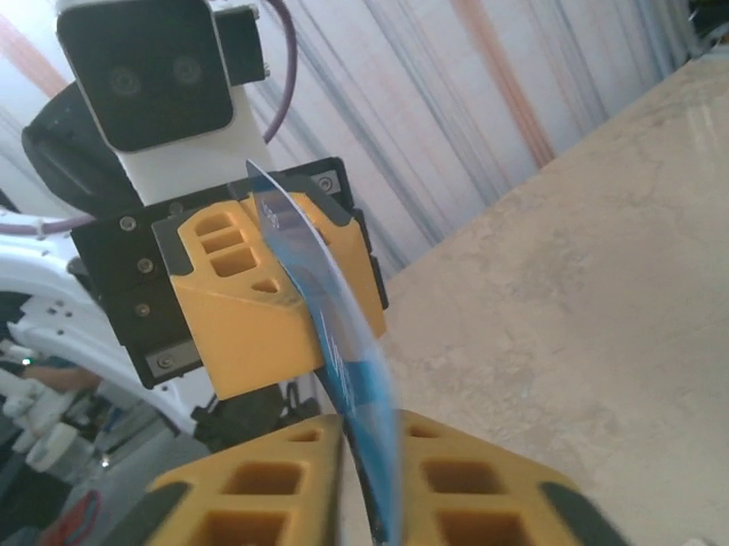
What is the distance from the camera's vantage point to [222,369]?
0.109m

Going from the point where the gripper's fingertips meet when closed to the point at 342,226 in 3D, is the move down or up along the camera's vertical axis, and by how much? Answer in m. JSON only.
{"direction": "up", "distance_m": 0.046}

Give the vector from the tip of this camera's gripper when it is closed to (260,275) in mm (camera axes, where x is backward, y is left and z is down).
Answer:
(-12, 25, -33)

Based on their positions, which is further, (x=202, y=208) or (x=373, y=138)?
(x=373, y=138)

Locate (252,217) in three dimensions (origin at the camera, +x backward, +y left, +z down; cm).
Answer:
(-12.9, 3.2, -1.5)

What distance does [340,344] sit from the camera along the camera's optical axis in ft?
0.278

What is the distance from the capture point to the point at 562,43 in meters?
0.672

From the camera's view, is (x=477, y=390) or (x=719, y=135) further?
(x=719, y=135)

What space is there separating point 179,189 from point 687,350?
1.271 feet

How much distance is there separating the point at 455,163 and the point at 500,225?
14.7 cm

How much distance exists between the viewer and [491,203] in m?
0.765

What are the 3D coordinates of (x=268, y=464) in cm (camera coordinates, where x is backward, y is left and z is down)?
(-7.1, 1.5, 3.1)

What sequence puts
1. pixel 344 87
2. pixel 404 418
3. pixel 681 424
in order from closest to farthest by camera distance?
pixel 404 418 → pixel 681 424 → pixel 344 87

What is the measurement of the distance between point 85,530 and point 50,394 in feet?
2.068

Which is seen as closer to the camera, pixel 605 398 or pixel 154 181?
pixel 154 181

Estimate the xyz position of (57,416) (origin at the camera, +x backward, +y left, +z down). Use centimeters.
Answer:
(-117.9, 80.7, 38.9)

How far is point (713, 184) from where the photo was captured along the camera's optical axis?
18.13 inches

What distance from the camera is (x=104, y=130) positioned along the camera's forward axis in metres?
0.140

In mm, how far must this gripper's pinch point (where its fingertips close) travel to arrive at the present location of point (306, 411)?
486

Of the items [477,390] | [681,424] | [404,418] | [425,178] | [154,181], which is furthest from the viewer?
[425,178]

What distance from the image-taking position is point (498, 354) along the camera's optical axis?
46.9cm

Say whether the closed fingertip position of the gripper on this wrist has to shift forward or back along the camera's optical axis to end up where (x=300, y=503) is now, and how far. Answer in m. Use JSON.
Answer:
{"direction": "back", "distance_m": 0.035}

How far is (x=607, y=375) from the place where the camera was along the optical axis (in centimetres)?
37.7

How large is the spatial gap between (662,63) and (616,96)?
0.081m

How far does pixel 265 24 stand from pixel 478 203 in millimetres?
425

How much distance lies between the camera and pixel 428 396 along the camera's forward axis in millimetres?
485

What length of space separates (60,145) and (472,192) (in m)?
0.643
